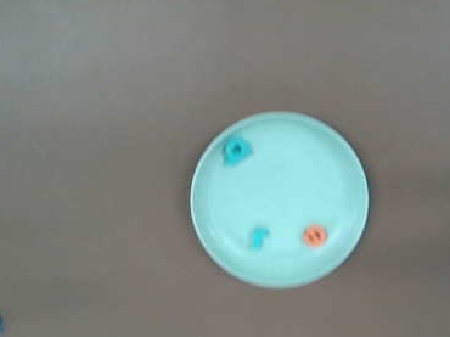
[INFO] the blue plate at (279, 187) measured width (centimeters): 19.8
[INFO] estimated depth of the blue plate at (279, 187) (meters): 0.542
